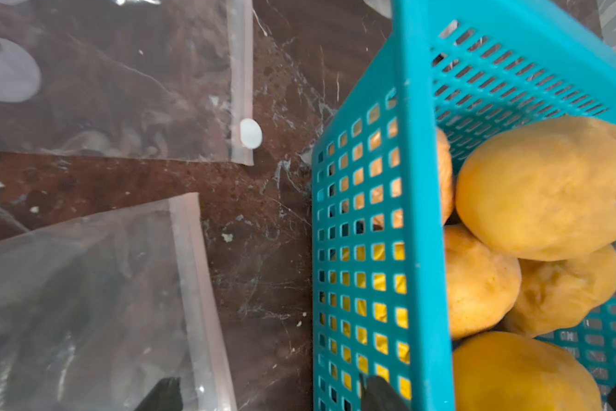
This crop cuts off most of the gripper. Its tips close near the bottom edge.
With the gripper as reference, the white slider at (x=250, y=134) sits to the left.
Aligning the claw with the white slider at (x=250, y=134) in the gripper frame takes 1.1 centimeters to the left and 4.8 centimeters up.
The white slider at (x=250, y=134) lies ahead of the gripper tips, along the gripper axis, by 11.3 centimeters.
